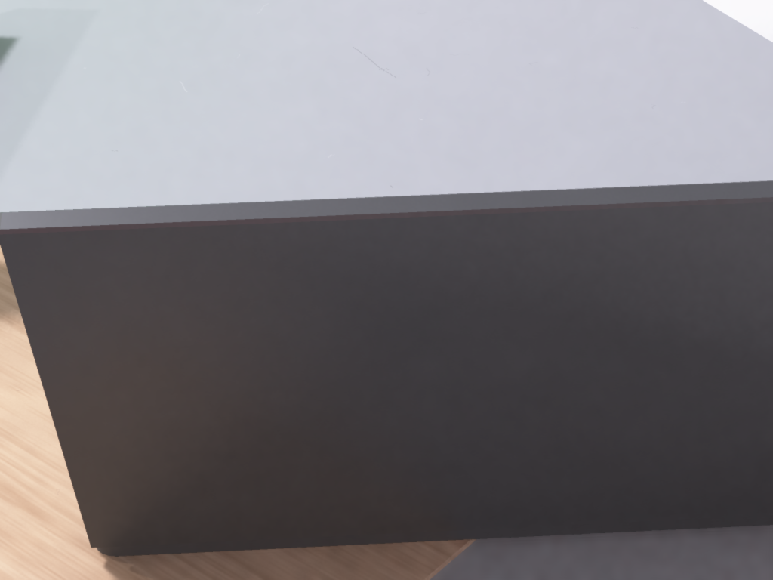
Measured from the camera, the laptop located at [406, 365] is 53 centimeters away.
Measured from the camera, pixel [508, 7] is 105 centimeters away.
Measured from the camera, pixel [645, 319] is 52 centimeters away.
Measured from the camera, pixel [642, 263] is 50 centimeters away.
